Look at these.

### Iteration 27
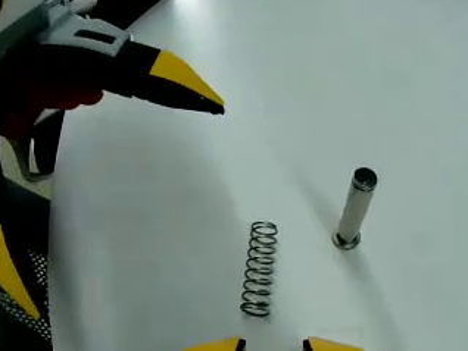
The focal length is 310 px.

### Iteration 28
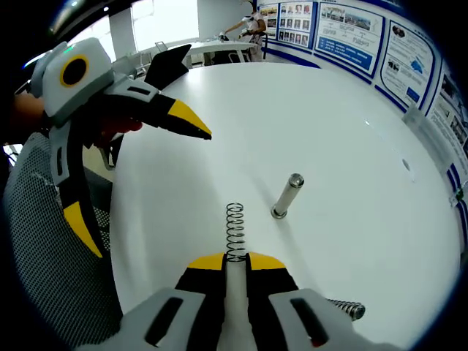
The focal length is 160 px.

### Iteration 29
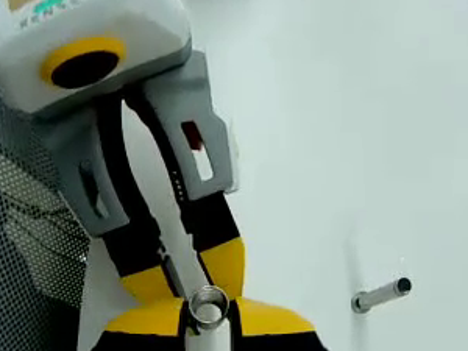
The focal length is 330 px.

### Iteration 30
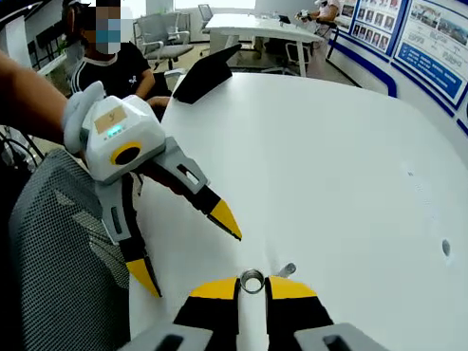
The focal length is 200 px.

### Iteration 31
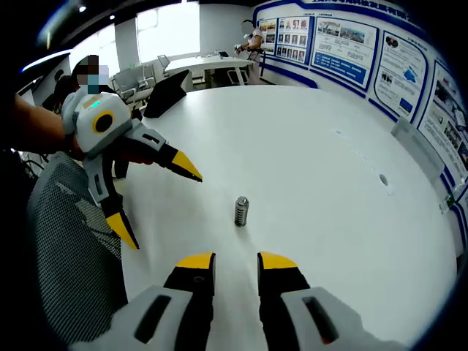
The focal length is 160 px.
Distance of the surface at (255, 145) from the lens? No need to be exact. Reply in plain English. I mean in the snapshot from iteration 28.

The range from the camera to the surface at (255, 145) is 8 in.

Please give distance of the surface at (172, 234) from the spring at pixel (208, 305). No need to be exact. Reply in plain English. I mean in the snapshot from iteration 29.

The surface at (172, 234) and the spring at pixel (208, 305) sit about 4 in from each other.

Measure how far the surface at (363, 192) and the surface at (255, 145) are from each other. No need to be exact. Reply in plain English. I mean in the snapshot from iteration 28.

The surface at (363, 192) and the surface at (255, 145) are 7 in apart.

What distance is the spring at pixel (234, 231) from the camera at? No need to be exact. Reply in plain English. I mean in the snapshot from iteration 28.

The distance from the camera to the spring at pixel (234, 231) is 6 in.

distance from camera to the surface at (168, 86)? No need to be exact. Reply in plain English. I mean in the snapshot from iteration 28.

The camera is separated from the surface at (168, 86) by 15 in.

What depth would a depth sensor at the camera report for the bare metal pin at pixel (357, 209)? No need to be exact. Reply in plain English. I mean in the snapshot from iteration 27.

The distance between the lens and the bare metal pin at pixel (357, 209) is 5 in.

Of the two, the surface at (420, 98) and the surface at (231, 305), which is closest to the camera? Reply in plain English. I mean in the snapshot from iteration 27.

The nearer to the camera, of the surface at (420, 98) and the surface at (231, 305), is the surface at (231, 305).

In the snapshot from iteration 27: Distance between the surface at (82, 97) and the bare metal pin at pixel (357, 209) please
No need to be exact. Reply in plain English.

From the surface at (82, 97) to the bare metal pin at pixel (357, 209) it is 7 in.

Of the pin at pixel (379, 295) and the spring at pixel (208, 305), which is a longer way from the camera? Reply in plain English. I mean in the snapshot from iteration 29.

Looking at the pin at pixel (379, 295) and the spring at pixel (208, 305), the one further back is the pin.

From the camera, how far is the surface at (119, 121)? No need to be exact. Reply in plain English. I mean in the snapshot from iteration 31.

In camera coordinates, the surface at (119, 121) has a depth of 5 in.

